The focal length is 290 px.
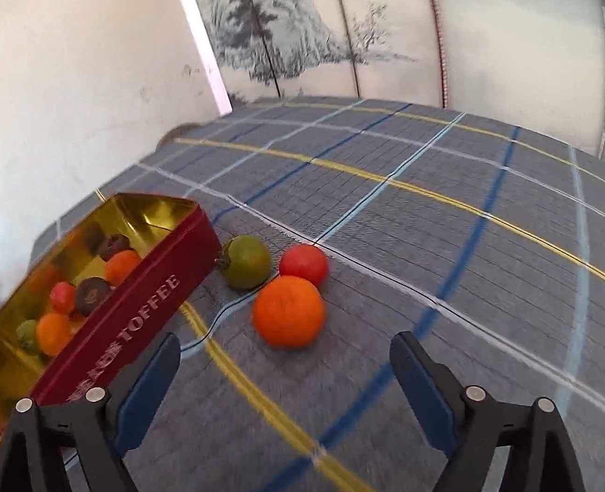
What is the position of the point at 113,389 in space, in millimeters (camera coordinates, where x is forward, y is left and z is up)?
(63, 56, -43)

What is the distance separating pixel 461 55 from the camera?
55.1 centimetres

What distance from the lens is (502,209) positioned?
0.683 ft

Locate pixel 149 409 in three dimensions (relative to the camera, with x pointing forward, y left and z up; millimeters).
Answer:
(71, 48, -53)

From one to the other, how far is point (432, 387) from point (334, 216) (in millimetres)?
185

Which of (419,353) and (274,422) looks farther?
(274,422)

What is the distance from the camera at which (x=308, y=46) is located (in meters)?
1.055

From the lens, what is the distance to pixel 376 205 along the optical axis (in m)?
0.242

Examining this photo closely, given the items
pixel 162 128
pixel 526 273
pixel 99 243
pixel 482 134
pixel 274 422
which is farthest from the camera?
pixel 162 128

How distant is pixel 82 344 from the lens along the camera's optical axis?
0.127 meters

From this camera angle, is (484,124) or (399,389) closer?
(399,389)

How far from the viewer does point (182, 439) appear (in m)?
0.118

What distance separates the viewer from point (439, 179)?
0.256m

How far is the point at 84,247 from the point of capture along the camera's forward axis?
0.259 m

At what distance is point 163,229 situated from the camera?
0.278 metres

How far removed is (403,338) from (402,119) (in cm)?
40.7

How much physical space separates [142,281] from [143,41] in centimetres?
181.5

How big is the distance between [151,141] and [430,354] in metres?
1.846

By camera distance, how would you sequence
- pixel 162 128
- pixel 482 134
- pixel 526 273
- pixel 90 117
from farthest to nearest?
pixel 162 128, pixel 90 117, pixel 482 134, pixel 526 273

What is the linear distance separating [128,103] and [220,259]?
1713 millimetres

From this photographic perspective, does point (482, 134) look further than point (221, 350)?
Yes

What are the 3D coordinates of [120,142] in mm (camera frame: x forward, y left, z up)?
(1371, 1077, 635)

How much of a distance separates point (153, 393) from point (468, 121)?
502 millimetres
